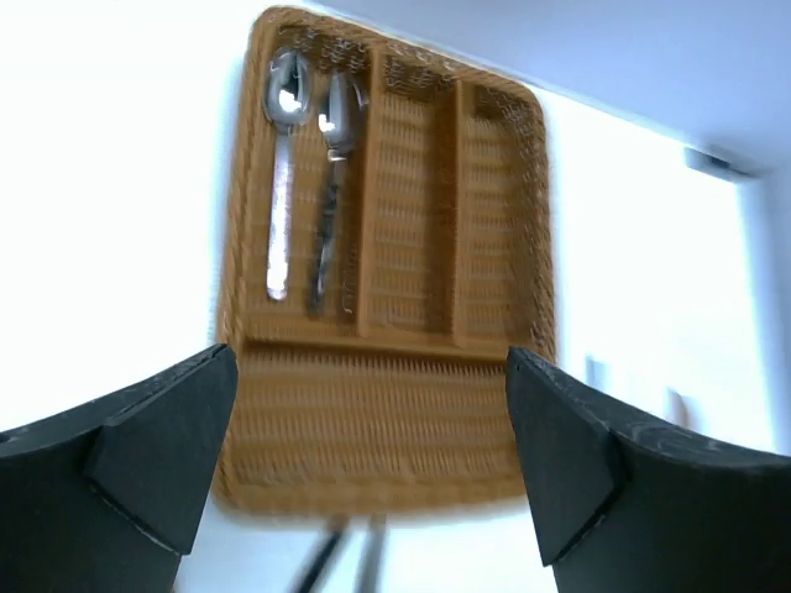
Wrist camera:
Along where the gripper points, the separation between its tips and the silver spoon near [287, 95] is 30 cm.
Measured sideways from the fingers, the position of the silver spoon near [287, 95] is 8 cm to the left.
